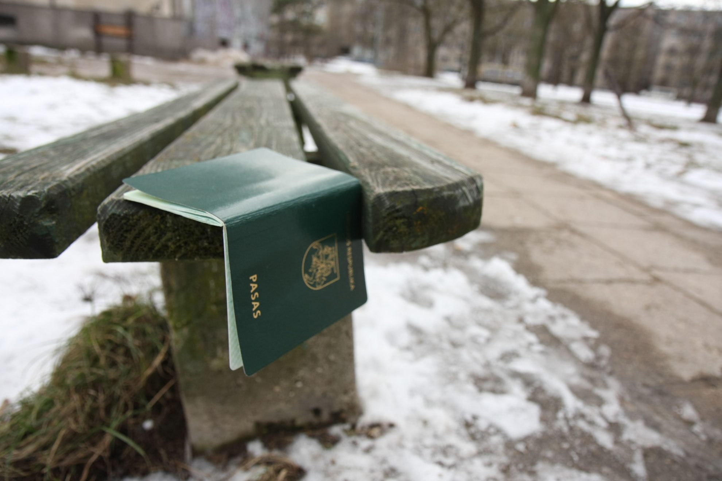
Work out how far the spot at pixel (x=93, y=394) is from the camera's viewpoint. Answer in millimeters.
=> 550mm
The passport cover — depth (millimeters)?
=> 326mm
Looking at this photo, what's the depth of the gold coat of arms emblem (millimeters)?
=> 369mm
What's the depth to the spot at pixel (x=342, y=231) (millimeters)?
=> 376mm
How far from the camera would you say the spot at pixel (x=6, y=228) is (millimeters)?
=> 320mm
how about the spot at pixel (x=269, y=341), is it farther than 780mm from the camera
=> Nope
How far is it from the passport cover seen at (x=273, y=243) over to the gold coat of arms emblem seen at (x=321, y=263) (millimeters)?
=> 52mm
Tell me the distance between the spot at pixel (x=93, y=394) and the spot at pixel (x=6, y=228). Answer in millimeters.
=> 292mm
